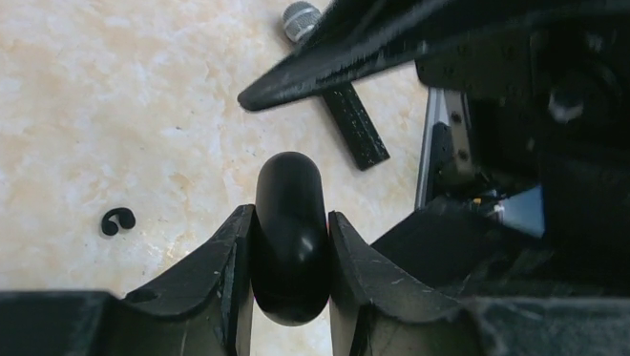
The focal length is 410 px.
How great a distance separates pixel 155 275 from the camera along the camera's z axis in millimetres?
343

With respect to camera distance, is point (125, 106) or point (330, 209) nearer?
point (125, 106)

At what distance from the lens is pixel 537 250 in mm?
163

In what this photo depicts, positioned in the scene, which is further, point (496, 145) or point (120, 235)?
point (120, 235)

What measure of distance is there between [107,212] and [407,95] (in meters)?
0.454

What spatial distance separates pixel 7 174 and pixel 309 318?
31.0 cm

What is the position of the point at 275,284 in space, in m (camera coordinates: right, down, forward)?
(-0.011, 0.030, 0.116)

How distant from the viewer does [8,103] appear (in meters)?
0.330

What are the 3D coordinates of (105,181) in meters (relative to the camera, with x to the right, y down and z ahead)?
(-0.184, 0.003, 0.350)

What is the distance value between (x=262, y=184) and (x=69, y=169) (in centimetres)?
27.4

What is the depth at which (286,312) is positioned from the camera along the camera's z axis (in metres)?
0.118

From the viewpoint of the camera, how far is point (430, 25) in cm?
11.2

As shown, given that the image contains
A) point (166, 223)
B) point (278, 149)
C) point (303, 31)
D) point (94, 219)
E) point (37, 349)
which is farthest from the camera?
point (303, 31)

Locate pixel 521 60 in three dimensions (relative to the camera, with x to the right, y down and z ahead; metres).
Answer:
(0.069, -0.039, 0.141)

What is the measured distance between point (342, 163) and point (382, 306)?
439 millimetres

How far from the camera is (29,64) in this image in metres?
0.351

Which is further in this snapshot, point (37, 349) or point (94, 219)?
point (94, 219)

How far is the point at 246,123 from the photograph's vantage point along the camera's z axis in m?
0.453

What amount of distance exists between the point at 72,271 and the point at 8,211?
67mm

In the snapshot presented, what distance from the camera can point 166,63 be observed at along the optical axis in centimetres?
42.8

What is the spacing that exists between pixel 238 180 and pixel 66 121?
0.547 ft

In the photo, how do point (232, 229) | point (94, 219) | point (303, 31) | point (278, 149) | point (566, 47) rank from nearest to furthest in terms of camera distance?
point (232, 229), point (566, 47), point (94, 219), point (278, 149), point (303, 31)

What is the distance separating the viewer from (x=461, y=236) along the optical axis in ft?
0.594
